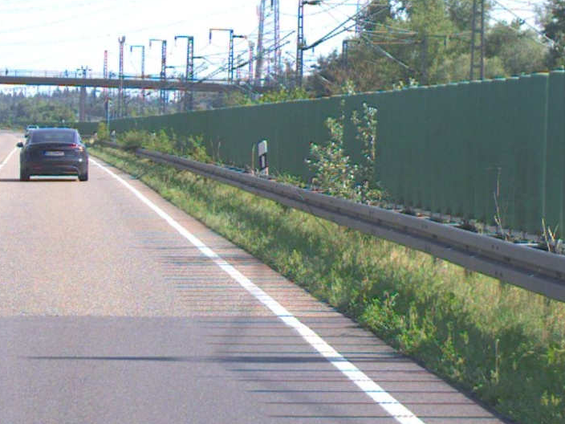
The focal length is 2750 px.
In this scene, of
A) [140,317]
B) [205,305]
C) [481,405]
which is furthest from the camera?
[205,305]

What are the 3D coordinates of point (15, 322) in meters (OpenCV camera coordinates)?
(-1.99, 0.82, 20.49)

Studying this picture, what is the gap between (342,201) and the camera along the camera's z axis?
34259 mm

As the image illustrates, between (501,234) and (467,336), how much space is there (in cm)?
332

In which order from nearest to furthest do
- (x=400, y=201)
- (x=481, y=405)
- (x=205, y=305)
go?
(x=481, y=405), (x=205, y=305), (x=400, y=201)

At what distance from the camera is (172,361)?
17.4 metres

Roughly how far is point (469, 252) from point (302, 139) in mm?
20777

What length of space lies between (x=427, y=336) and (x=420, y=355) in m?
0.38

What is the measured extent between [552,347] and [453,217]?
8.80m

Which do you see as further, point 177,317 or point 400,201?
point 400,201

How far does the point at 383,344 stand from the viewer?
18913 mm

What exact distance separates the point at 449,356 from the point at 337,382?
163 cm

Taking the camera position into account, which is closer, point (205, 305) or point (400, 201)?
point (205, 305)

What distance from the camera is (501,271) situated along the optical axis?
68.9 feet

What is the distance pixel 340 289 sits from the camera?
24548 mm

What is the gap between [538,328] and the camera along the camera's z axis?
18934 millimetres

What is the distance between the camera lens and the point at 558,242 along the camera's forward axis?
20100 millimetres

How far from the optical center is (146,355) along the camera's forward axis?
17761mm

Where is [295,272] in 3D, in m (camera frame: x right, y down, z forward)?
(0.13, 0.59, 27.36)

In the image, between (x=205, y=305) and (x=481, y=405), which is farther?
(x=205, y=305)

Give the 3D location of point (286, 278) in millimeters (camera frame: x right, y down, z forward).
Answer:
(45, 632, 26380)

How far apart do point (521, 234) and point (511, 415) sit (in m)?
7.65

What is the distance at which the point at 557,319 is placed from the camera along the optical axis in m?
19.2
